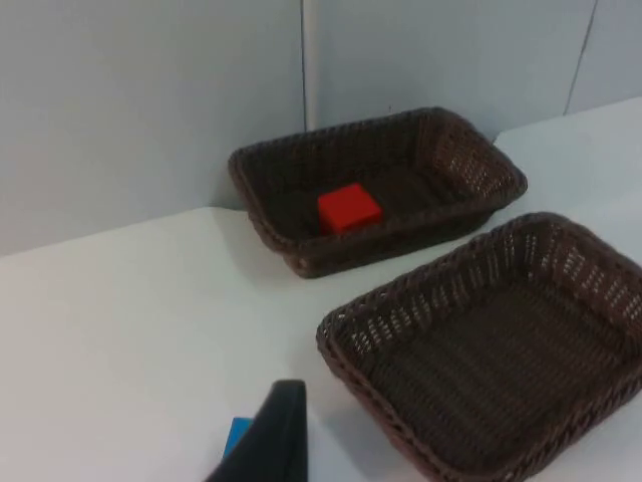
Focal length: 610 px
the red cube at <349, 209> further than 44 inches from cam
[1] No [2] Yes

[1] No

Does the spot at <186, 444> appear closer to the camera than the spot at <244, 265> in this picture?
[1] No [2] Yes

[2] Yes

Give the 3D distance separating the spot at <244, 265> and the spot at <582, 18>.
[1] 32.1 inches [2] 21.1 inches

[2] 21.1 inches

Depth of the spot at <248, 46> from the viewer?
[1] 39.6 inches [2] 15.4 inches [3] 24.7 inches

[3] 24.7 inches

